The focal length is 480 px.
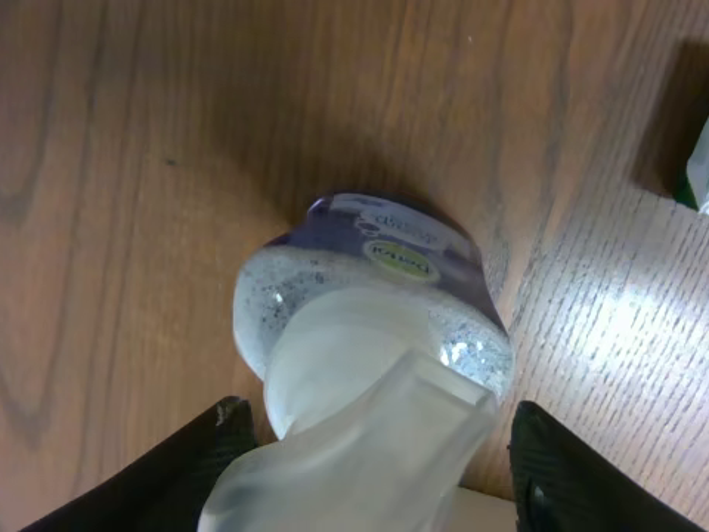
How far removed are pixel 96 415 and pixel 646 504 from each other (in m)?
0.295

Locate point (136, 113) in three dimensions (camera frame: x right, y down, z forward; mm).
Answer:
(-98, -69, 220)

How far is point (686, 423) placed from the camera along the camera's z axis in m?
0.227

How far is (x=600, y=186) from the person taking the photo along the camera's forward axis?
199 millimetres

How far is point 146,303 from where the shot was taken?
25.2 cm

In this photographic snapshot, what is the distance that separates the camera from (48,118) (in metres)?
0.228

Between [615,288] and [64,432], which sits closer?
[615,288]

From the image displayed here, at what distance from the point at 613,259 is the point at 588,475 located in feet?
0.560

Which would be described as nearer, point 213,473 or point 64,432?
point 213,473

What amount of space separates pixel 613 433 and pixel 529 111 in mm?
165

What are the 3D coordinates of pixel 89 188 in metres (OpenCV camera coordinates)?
(-0.128, -0.037, 0.236)

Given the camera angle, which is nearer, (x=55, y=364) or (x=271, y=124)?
(x=271, y=124)

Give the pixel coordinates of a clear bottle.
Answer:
(368, 319)

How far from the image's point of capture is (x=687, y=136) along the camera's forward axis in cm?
18.8

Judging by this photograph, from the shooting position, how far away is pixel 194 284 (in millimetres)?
244

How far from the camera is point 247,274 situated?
0.436 feet

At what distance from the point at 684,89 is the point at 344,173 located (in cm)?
14.2

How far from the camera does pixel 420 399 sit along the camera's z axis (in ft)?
0.306
